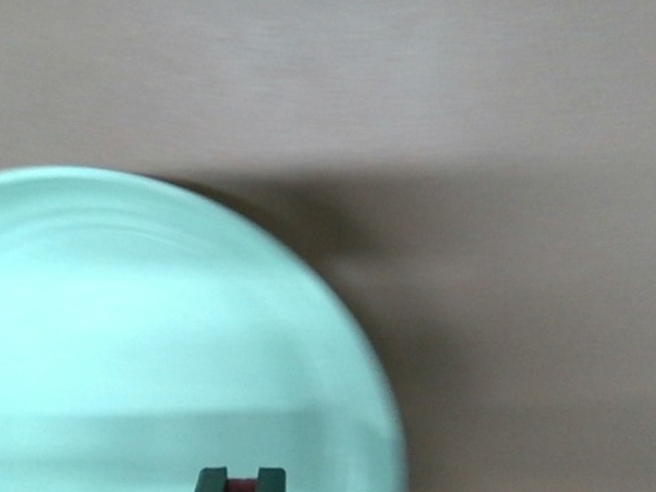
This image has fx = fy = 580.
(1) Camera-to-pixel x=346, y=238 range in centimeters? Return JSON.
Solution: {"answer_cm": 18.6}
(2) Compute the depth of pixel x=289, y=382 in camera coordinates. (in centimeters) Return JSON.
Solution: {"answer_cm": 18.5}
(3) Not the pixel distance, the real one: how far is pixel x=288, y=210 from pixel x=394, y=160 in centimeters? Return JSON.
Solution: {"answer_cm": 3.6}
(4) Estimate how far from the lens pixel x=394, y=160 is. (in centimeters) Return JSON.
Solution: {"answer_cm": 18.2}
